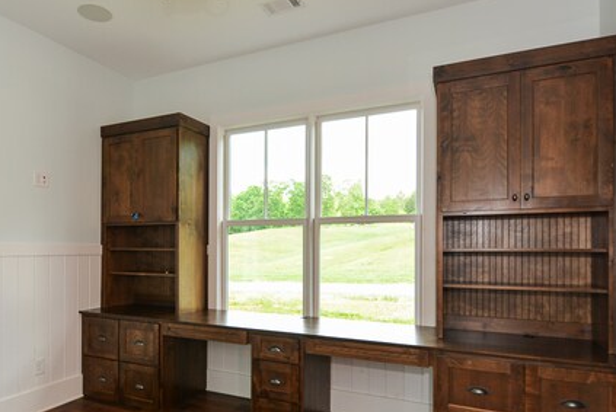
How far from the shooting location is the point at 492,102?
2.70 m

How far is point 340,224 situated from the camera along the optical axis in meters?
3.41

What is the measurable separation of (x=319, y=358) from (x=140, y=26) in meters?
2.80

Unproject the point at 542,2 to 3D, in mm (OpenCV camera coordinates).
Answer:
(1467, -1281, 3014)

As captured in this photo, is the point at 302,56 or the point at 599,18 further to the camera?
the point at 302,56

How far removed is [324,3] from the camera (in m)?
3.06

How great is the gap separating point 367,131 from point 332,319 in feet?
4.79

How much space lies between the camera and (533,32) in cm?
301

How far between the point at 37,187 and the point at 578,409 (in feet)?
12.4

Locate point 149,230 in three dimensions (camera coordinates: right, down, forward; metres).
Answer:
(-1.49, 0.24, 3.88)

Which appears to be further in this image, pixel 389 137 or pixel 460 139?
pixel 389 137

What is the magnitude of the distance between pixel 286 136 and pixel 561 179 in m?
1.97

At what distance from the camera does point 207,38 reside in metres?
3.45

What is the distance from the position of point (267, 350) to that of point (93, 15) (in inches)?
106

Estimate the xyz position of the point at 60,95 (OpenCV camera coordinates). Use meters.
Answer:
(-2.07, -0.92, 3.46)

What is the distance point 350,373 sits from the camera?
321 centimetres

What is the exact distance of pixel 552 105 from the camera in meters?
2.59

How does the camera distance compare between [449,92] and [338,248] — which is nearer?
[449,92]

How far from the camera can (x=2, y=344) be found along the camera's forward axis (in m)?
2.85

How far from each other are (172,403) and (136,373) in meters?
0.38

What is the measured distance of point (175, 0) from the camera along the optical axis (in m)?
2.94
